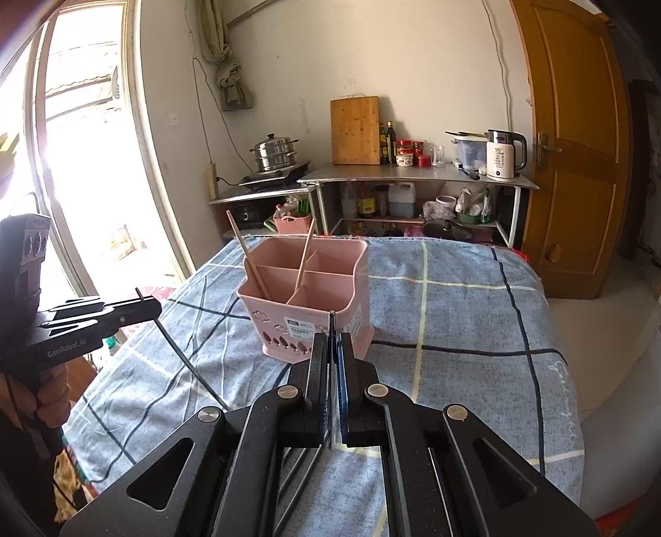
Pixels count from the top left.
Prompt: Depth check: which is nearer the camera, the spot at (x=466, y=150) or the spot at (x=486, y=421)?
Response: spot at (x=486, y=421)

Prompt: am i right that the spot at (x=149, y=257) is further from camera than the spot at (x=411, y=222)
Answer yes or no.
Response: yes

Prompt: Using depth, how far is the spot at (x=148, y=169) from the spot at (x=486, y=421) (cm)? Leave out the unit.
Response: 165.7

Prompt: Estimate how far from the lens the spot at (x=148, y=169) is. Answer in cm. Leave out the unit.
Response: 107.0

Prompt: How far from the camera would you say the spot at (x=203, y=89) is (cm)? Leave out the unit.
Response: 115.9

Prompt: For the log: distance between the spot at (x=411, y=222) and the spot at (x=466, y=150) (cm)? Leave out the unit.
Response: 55.4

